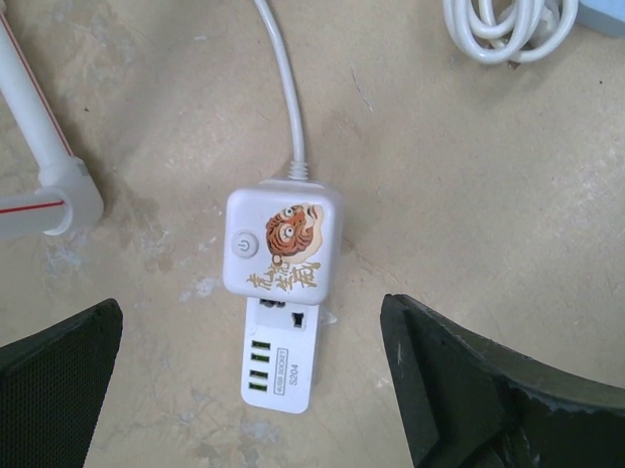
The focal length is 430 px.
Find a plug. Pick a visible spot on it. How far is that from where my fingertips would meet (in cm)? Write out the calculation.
Where the fingertips would meet: pixel (257, 301), depth ≈ 14.8 cm
Plug: pixel (284, 213), depth ≈ 21.4 cm
Ahead = object depth − fingertip depth = 21.4 − 14.8 = 6.6 cm
Right of the fingertips ≈ 1.0 cm
Down from the fingertips ≈ -3.2 cm
Distance = √(ahead² + right² + down²) = √(6.6² + 1.0² + (-3.2)²) = 7.4 cm
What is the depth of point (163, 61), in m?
0.307
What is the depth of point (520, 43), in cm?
22.1
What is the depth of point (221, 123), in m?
0.306
